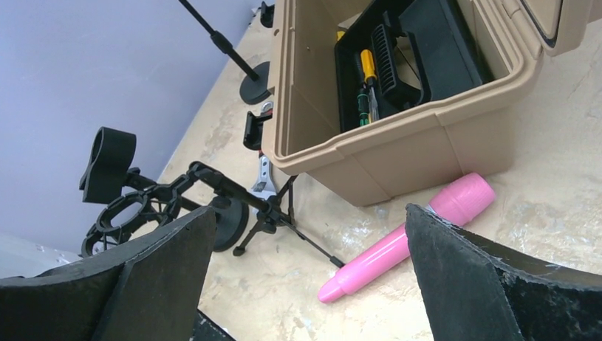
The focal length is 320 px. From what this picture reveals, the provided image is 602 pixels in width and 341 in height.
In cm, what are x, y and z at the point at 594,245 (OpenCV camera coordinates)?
(27.4, 7.0, 28.6)

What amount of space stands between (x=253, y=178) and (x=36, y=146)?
463 millimetres

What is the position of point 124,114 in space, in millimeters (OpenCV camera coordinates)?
(-419, -132, 770)

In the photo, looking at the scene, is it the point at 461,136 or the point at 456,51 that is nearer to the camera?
the point at 461,136

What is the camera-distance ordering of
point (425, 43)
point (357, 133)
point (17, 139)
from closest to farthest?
1. point (357, 133)
2. point (425, 43)
3. point (17, 139)

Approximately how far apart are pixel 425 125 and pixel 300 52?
0.232 meters

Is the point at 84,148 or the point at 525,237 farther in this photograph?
the point at 84,148

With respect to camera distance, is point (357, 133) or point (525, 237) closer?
point (357, 133)

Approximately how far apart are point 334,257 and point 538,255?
222 mm

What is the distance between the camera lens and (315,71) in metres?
0.455

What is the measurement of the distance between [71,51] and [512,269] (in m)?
0.849

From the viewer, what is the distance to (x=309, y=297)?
42.5 centimetres

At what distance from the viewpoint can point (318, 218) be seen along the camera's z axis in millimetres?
473

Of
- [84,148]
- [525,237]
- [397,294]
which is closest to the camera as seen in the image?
[525,237]

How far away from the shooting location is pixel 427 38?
0.423 m

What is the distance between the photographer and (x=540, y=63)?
0.219 metres

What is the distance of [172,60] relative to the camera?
827mm

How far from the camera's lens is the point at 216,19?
89.3cm

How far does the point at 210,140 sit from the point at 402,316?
0.549 meters

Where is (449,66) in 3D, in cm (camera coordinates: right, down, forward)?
(17.6, -12.3, 37.3)

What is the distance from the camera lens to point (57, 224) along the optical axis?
714 mm

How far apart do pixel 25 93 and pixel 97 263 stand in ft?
2.496

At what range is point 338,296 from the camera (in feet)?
1.261
